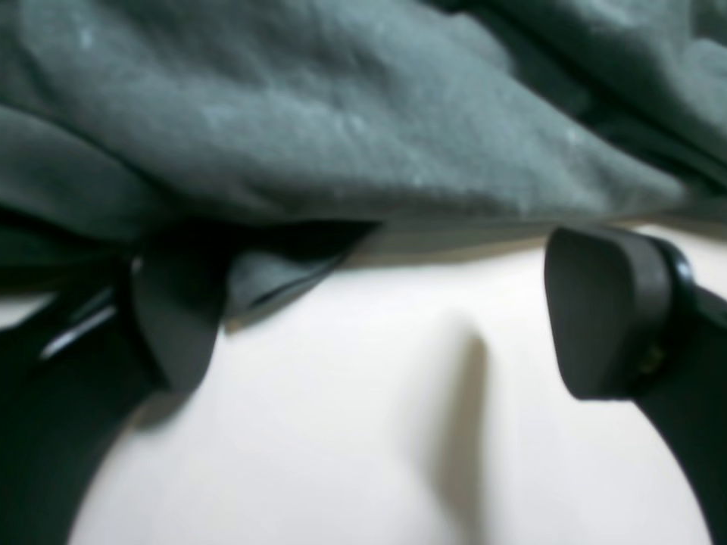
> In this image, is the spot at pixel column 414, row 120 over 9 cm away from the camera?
yes
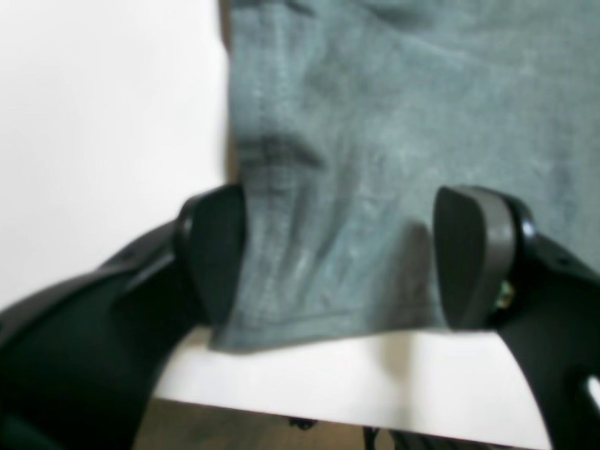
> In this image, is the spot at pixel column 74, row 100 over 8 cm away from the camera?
yes
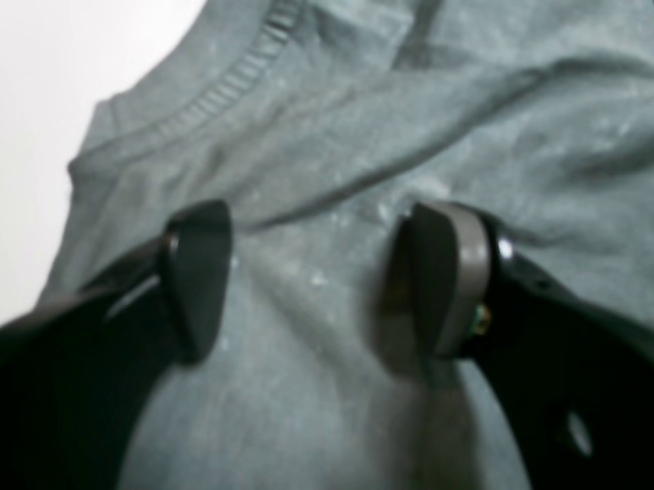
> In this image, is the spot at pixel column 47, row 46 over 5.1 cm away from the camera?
yes
